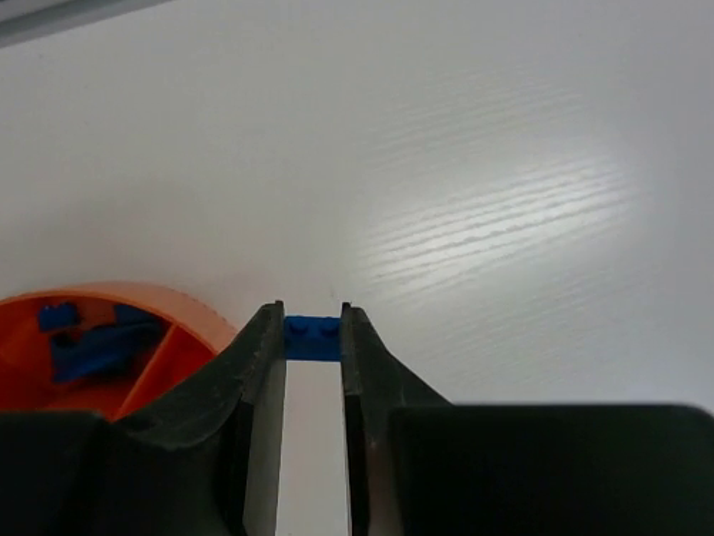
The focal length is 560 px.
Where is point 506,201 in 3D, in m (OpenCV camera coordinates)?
(0.082, -0.037, 0.308)

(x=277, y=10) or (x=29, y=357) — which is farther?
(x=277, y=10)

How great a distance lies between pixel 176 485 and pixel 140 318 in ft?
0.712

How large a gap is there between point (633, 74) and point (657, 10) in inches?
1.57

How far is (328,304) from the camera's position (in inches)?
11.74

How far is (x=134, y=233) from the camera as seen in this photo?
11.22 inches

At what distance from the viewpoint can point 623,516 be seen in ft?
0.102

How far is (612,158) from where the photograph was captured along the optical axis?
1.031 feet

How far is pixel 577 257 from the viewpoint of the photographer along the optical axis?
1.029 ft

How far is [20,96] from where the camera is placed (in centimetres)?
27.6

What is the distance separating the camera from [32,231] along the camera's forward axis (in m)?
0.279

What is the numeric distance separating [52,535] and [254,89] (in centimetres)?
28.0

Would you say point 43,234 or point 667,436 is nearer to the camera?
point 667,436

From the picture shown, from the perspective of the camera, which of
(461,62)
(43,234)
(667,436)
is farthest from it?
(461,62)

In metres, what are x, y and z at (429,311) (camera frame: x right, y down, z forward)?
(0.039, 0.023, 0.305)

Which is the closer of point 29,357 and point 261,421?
point 261,421

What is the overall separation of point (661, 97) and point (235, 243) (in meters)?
0.252

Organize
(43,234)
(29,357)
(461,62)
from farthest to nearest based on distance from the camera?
(461,62) > (43,234) > (29,357)

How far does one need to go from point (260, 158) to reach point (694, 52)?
254mm

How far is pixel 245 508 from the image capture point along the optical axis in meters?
0.082

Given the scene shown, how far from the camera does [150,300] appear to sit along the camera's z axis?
0.221 m

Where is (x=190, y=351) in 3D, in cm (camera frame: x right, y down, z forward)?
(-6.4, 3.2, 21.4)

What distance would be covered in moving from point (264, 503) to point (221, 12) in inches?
10.34
